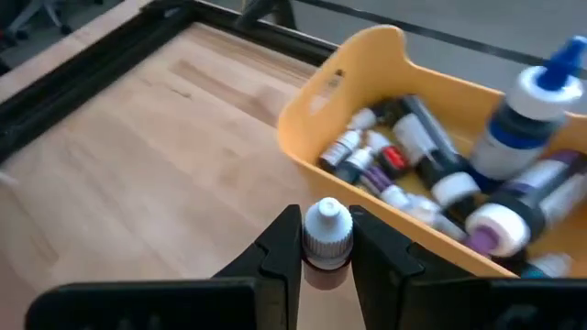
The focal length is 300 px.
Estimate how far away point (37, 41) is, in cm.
222.1
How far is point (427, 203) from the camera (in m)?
0.21
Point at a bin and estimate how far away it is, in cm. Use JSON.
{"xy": [376, 69], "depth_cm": 25.1}
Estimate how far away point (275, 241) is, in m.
0.07
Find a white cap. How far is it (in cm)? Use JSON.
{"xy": [326, 232], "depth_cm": 8.8}
